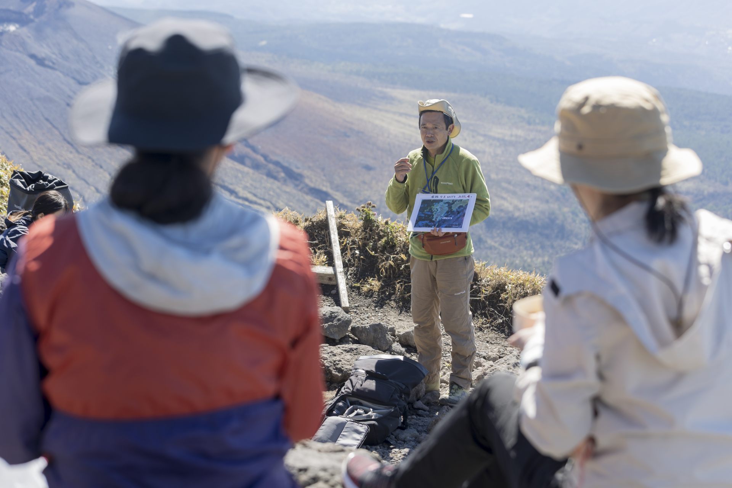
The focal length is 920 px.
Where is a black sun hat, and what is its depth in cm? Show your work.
Location: (180, 93)
Edge pixels: (73, 106), (292, 82)
Size in the image = √((292 − 73)² + (106 − 82)²) = 220 px
Physical size ≈ 34.4 cm
Distance from the camera = focal length × physical size ÷ size in the image = 920 × 34.4 ÷ 220 = 143.9 cm
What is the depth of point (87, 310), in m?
1.391
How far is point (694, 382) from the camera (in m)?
1.491
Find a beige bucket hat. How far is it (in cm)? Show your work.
Location: (612, 139)
Edge pixels: (518, 156), (695, 153)
Size in the image = √((695 − 518)² + (156 − 153)²) = 177 px
Physical size ≈ 29.8 cm
Distance from the camera = focal length × physical size ÷ size in the image = 920 × 29.8 ÷ 177 = 154.9 cm
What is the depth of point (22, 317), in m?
1.419
